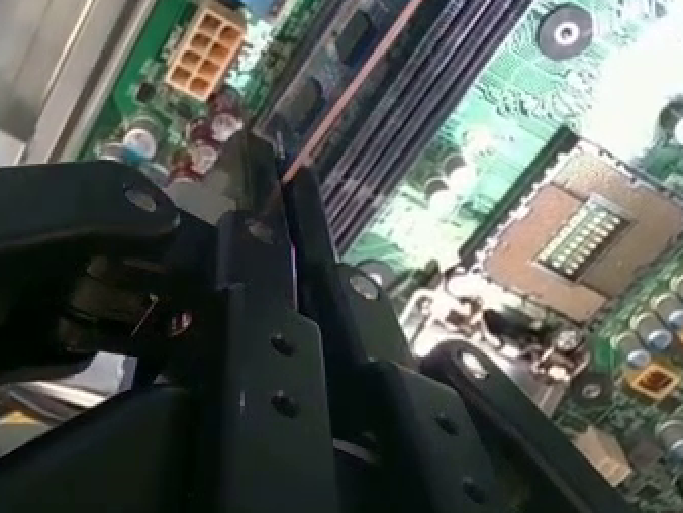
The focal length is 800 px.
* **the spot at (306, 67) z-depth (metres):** 0.167
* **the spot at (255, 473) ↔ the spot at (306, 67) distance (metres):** 0.112
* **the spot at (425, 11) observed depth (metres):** 0.166
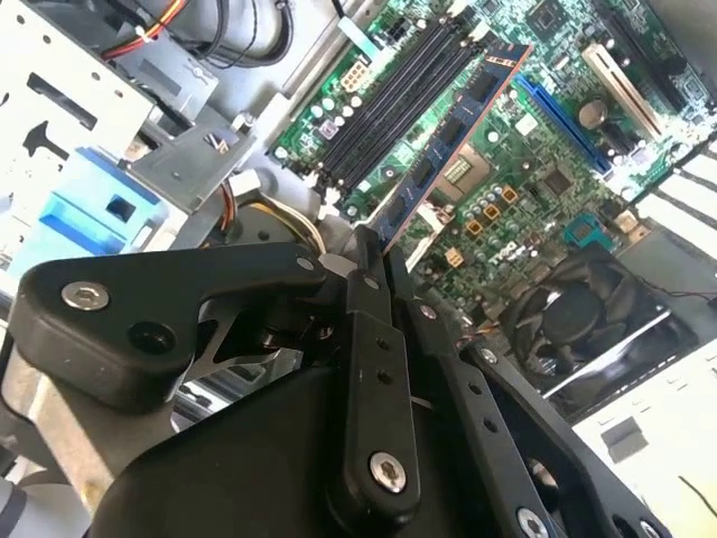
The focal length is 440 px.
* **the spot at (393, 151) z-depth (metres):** 0.340
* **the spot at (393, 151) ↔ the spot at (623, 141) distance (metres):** 0.172
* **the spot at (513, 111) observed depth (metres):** 0.325
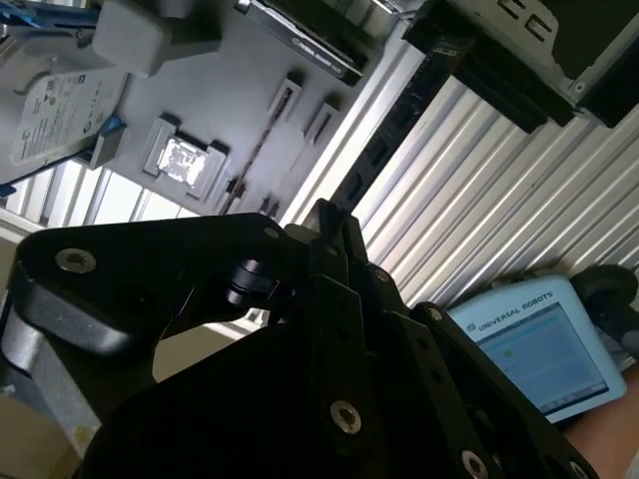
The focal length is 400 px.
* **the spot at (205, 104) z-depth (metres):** 0.332
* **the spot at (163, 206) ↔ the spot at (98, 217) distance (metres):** 0.070
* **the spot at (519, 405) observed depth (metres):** 0.088
